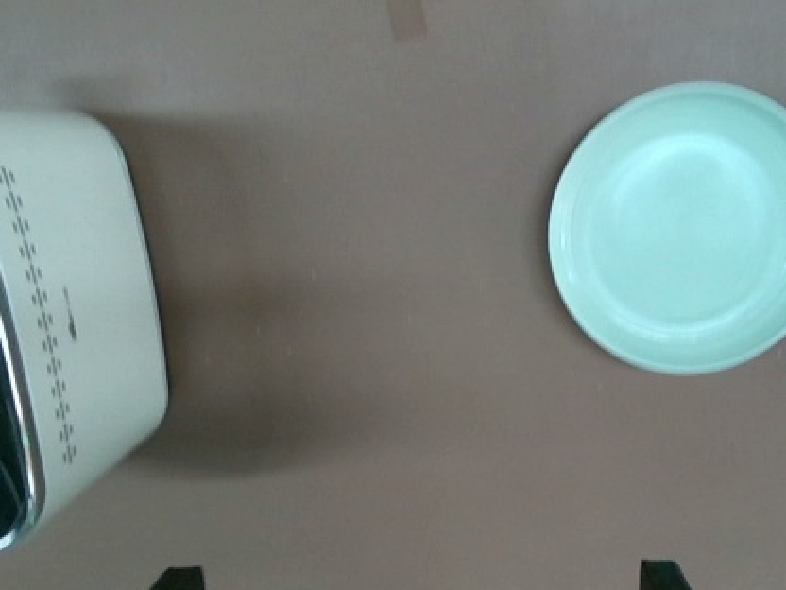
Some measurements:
- Pushing the toaster from its right side in the image, would it travel toward the middle or the edge of the photo?
- The edge
- With pixel x growing to the right, is the gripper's x-coordinate smaller or larger than the toaster's in the camera image?
- Larger
- Which side of the pale mint-green plate located at (692,224) would you tap to send it toward the middle of the picture, right or left?
- Right
